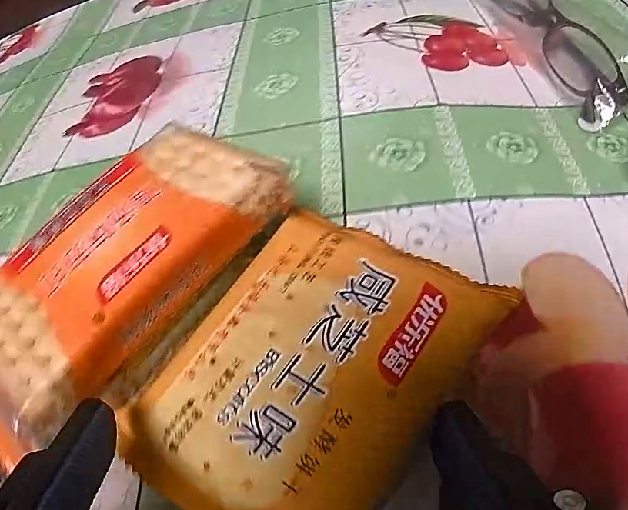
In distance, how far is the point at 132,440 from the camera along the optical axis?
0.11m

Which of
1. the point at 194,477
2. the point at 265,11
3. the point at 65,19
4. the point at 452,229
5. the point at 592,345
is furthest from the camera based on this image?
the point at 65,19

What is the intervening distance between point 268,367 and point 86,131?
0.685ft

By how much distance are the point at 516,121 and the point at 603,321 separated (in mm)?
100

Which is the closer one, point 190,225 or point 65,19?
point 190,225

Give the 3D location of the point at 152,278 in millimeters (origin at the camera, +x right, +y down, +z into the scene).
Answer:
(-42, 6, 118)

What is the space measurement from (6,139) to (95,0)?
0.24 meters

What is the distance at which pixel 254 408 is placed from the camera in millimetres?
104

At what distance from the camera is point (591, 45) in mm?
189

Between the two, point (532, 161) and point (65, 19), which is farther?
point (65, 19)

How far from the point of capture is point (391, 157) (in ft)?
0.61

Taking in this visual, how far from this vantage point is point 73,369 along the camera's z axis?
0.11 m

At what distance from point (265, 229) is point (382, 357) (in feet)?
0.17

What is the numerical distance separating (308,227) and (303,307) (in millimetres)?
30

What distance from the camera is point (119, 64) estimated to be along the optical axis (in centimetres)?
29.5

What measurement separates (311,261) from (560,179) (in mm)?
110

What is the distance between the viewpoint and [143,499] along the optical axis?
0.12m

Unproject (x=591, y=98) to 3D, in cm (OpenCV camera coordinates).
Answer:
(13.1, -7.4, 18.6)

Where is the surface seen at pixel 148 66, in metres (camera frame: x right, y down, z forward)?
(-0.107, -0.126, 0.282)

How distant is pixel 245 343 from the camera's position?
114 mm

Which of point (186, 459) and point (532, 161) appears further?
point (532, 161)

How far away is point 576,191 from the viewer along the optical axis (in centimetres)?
16.3

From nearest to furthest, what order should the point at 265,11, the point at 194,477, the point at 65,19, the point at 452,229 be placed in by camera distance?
1. the point at 194,477
2. the point at 452,229
3. the point at 265,11
4. the point at 65,19
